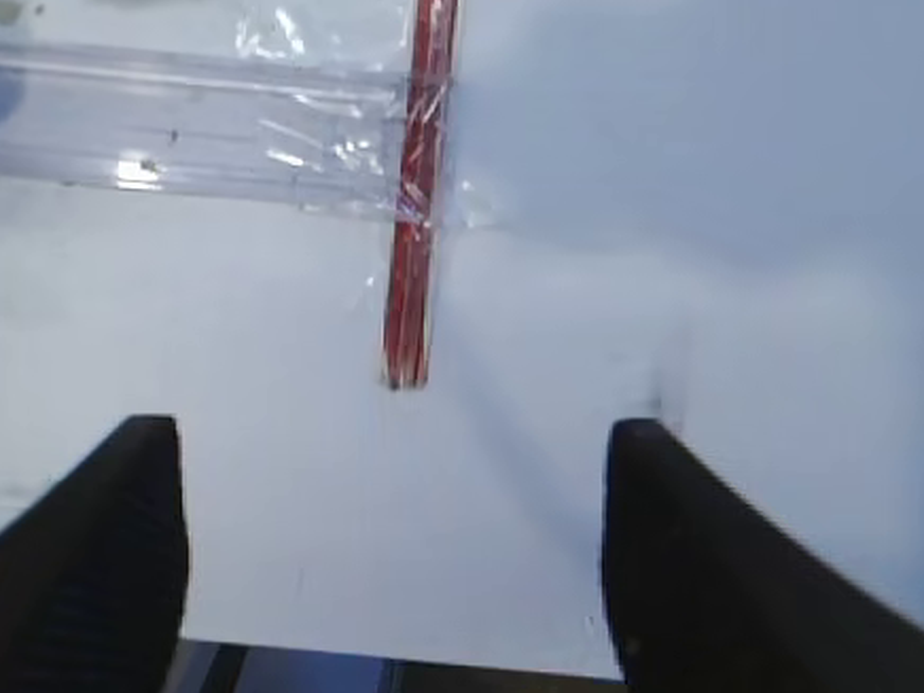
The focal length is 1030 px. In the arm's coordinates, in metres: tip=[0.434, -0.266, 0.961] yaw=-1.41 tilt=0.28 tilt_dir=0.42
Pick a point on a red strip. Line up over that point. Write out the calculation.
Red strip: at (416, 316)
Spot straight below the gripper: (431, 276)
Error right in the picture ≈ -0.004 m
Error up in the picture ≈ -0.011 m
Picture right, in the arm's axes = (cos(yaw), sin(yaw)) = (cos(-1.41), sin(-1.41)) = (0.160, -0.987)
Picture up, in the arm's axes = (-sin(yaw), cos(yaw)) = (0.987, 0.160)
Move = error right × picture right + error up × picture up = -0.004 × (0.160, -0.987) + (-0.011) × (0.987, 0.160) = (-0.011, 0.002) m
New position = tip + move = (0.434, -0.266) + (-0.011, 0.002) = (0.423, -0.264) m
Length of the move = √((-0.011)² + 0.002²) = 0.011 m
Lined up to begin with (within 0.02 m)? 0.011 < 0.02, so yes
